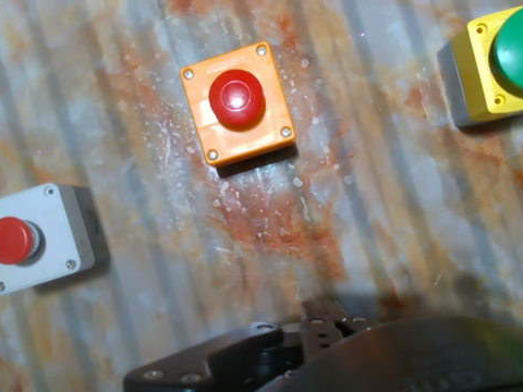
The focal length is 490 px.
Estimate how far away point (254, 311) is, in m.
0.435
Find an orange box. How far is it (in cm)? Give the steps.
Position in the image: (232, 146)
Edge pixels: (223, 54), (253, 156)
Apparent span = √((253 − 223)² + (156 − 54)²) = 106 px
Physical span ≈ 8.0 cm
Distance from the camera = focal length × physical span / apparent span = 490 × 8.0 / 106 = 37.0 cm
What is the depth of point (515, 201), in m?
0.422
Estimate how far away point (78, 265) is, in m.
0.378
